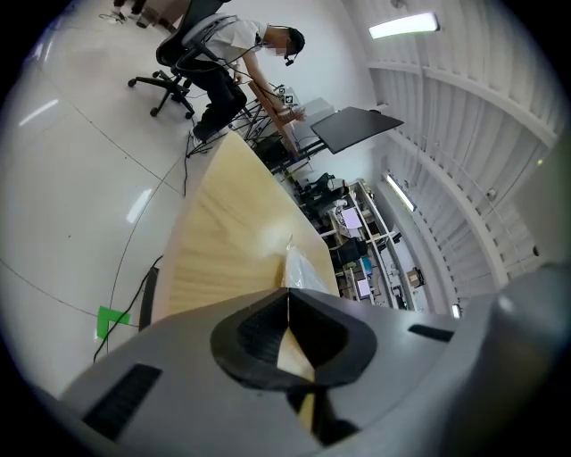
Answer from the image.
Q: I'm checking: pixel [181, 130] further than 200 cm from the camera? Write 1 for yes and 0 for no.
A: 0
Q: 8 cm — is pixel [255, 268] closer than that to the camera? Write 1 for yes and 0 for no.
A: 0
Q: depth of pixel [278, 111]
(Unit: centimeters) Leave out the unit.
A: 79.8
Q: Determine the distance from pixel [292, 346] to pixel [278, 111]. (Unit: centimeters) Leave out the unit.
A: 117.3
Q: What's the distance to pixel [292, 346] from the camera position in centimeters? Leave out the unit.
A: 13.7
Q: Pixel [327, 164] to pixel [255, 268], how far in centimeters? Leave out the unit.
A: 370.0
